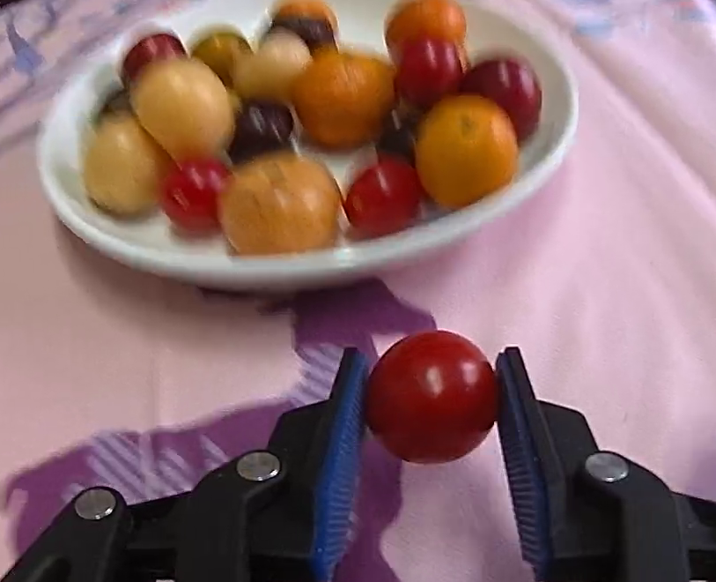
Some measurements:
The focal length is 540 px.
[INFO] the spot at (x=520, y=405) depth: 102 millimeters.
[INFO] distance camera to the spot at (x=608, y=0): 360 millimeters.
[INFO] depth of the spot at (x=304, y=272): 159 millimeters.
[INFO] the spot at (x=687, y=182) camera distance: 226 millimeters.
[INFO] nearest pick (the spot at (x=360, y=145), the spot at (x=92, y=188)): The spot at (x=92, y=188).
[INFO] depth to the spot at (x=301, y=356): 182 millimeters.
